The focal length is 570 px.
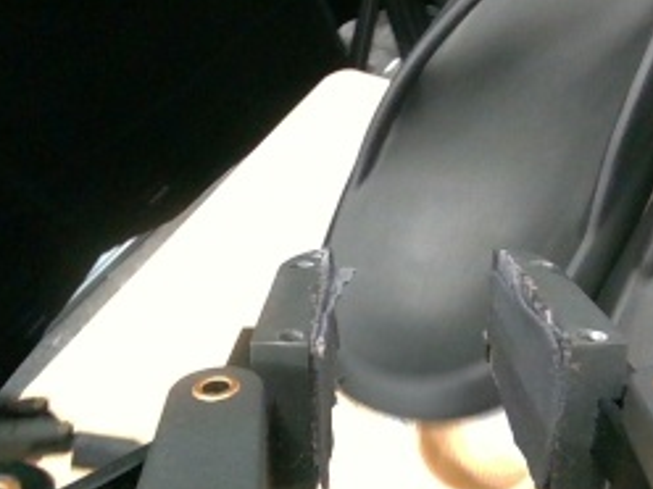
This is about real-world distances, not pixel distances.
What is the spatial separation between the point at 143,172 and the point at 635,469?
4.702 ft

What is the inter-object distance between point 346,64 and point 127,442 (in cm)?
148.4

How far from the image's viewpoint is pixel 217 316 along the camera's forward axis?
45.4 cm

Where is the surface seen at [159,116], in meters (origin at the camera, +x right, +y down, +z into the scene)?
(-0.383, -0.295, 1.364)

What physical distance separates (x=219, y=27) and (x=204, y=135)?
0.844 feet

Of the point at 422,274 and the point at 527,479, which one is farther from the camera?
the point at 527,479

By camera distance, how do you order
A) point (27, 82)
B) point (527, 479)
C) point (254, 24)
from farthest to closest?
point (254, 24)
point (27, 82)
point (527, 479)

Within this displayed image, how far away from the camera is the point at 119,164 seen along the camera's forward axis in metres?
1.36

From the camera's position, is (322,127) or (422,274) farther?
(322,127)

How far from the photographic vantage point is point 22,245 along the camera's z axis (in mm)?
1315

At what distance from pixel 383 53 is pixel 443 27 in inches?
68.17

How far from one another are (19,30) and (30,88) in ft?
0.36

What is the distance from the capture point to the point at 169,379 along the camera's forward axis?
435 millimetres

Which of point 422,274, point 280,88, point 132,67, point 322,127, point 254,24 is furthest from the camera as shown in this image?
point 280,88

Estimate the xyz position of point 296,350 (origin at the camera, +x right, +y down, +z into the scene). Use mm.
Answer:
(-4, 14, 74)

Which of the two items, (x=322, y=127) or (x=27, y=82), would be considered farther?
(x=27, y=82)

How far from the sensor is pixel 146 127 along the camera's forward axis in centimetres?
135.9

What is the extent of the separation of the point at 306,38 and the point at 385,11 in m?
0.30

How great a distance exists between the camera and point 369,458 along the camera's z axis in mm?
342

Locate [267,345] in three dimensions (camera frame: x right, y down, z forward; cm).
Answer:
(-0.7, 1.3, 7.4)

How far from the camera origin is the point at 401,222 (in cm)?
19.8

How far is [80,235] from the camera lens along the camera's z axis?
138.5 cm

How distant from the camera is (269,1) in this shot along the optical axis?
55.22 inches
